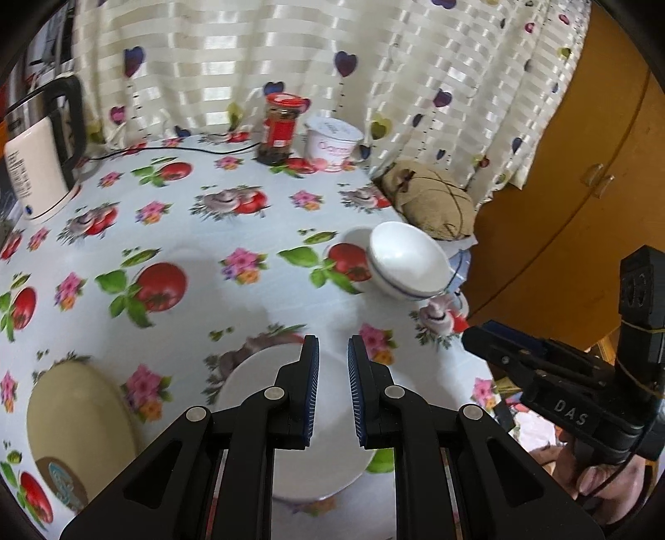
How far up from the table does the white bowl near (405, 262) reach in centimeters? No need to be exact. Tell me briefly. It stands 6 centimetres high.
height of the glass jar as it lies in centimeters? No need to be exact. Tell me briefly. I'd say 13 centimetres.
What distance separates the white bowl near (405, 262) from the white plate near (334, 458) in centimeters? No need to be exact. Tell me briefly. Around 27 centimetres, point to point.
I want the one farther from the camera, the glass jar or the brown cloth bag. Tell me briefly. The brown cloth bag is further away.
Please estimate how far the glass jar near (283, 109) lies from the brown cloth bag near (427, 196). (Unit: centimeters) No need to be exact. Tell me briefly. It comes to 42 centimetres.
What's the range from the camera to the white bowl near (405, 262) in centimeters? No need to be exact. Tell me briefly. About 34 centimetres.
